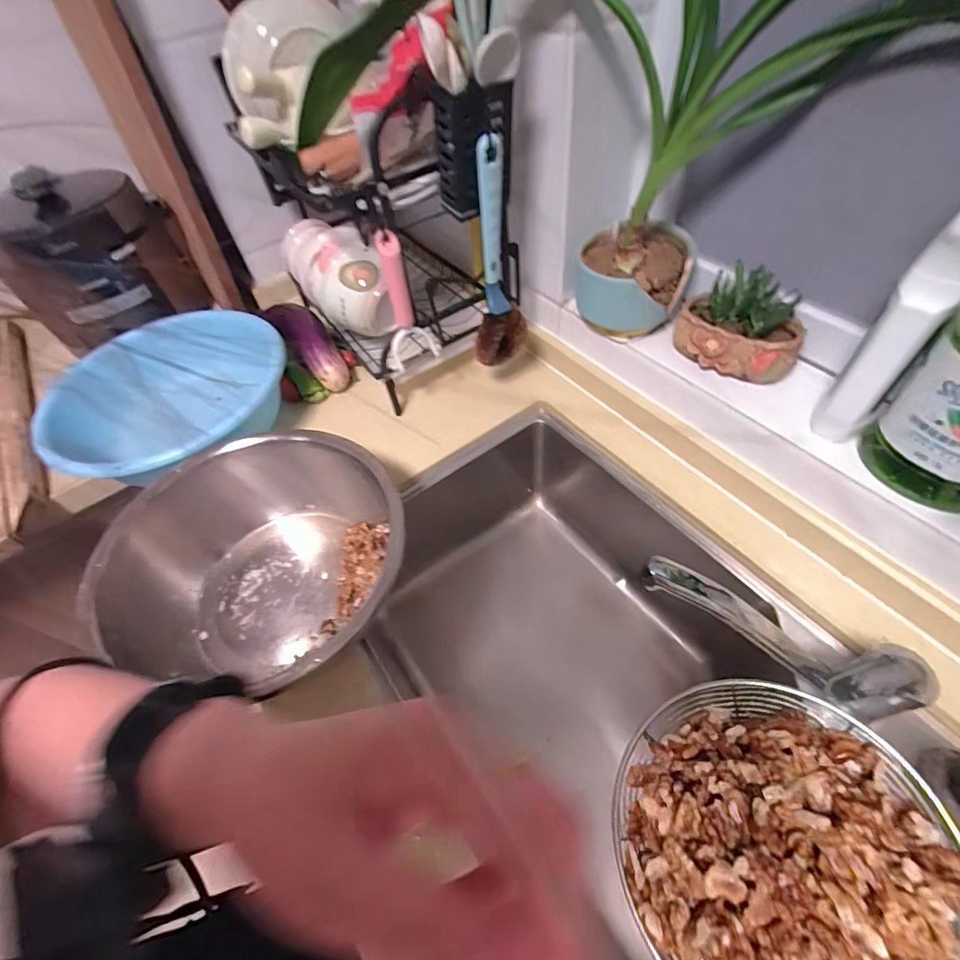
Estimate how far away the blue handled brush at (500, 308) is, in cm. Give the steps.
Opposite edges: (498, 135), (497, 365)
Actual span parallel to the image plane ≈ 29.6 cm
Apparent span = sqrt((498 - 497)^2 + (365 - 135)^2) = 230 px
Focal length ≈ 470 px
Depth = focal length * actual span / apparent span = 470 * 29.6 / 230 = 60.5 cm
